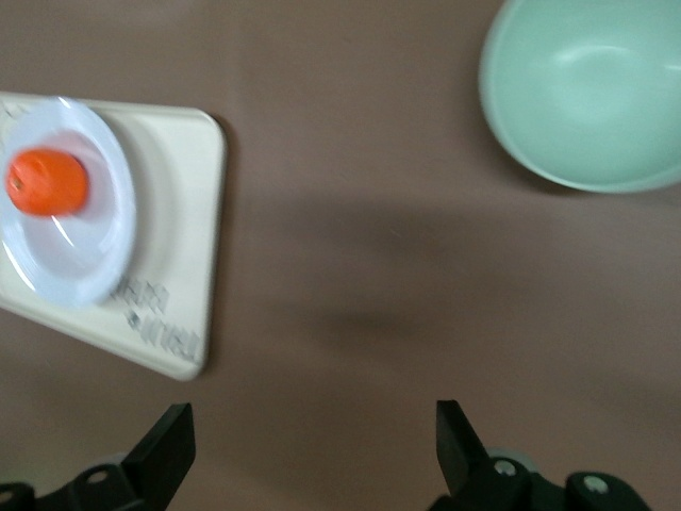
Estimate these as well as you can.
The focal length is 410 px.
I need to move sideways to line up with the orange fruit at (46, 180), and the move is 28.7 cm left.
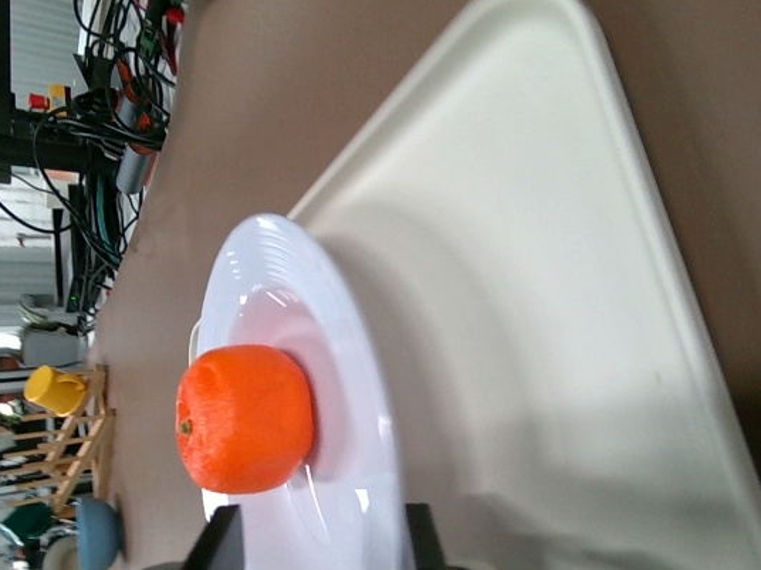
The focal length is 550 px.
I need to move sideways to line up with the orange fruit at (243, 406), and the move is 4.0 cm left.
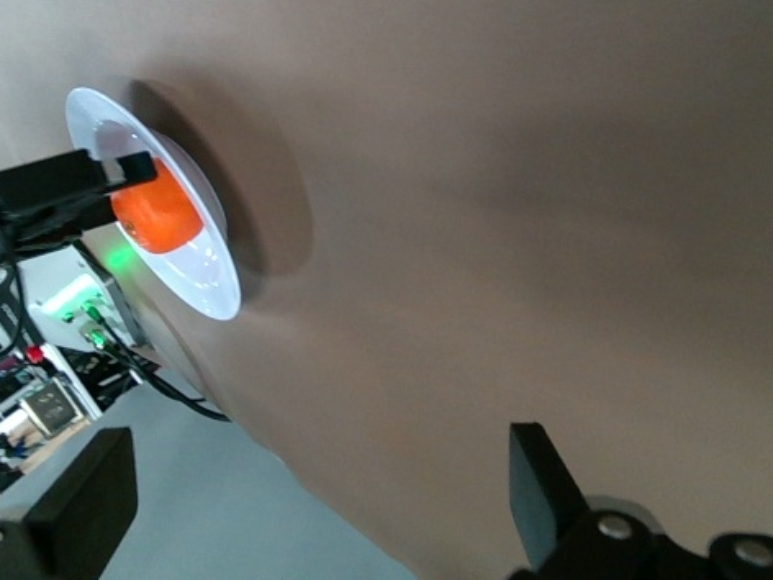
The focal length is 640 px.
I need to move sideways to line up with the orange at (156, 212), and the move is 14.0 cm left.
